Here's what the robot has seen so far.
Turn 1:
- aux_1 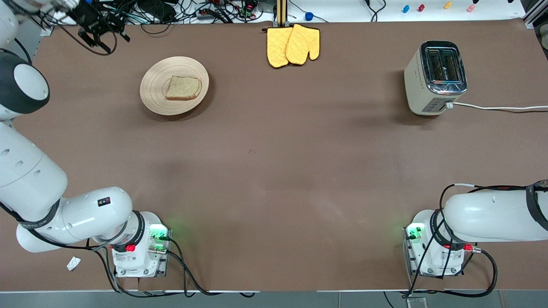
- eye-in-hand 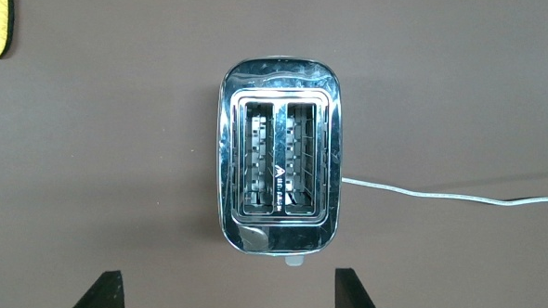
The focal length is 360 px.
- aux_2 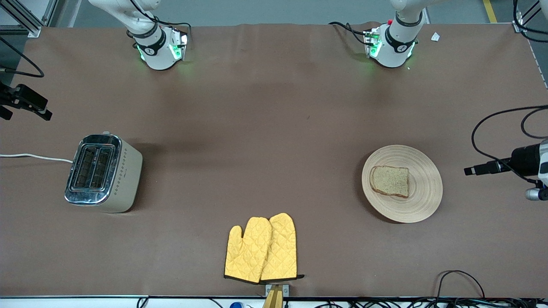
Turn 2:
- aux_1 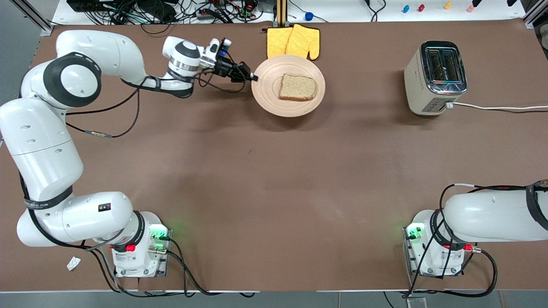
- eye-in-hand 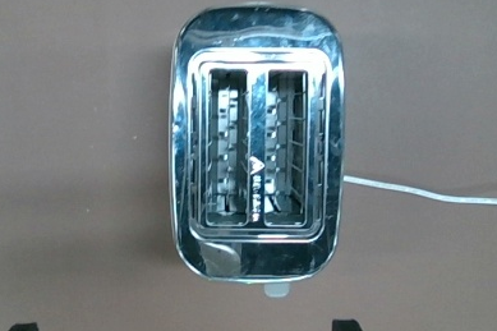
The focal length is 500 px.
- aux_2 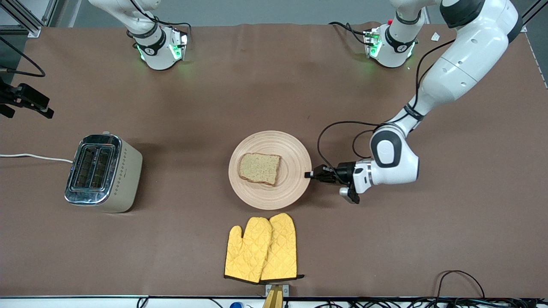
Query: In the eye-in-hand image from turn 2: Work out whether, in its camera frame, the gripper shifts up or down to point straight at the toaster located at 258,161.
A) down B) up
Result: B)
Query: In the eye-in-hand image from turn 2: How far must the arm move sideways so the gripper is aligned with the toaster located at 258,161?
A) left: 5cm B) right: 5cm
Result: B)
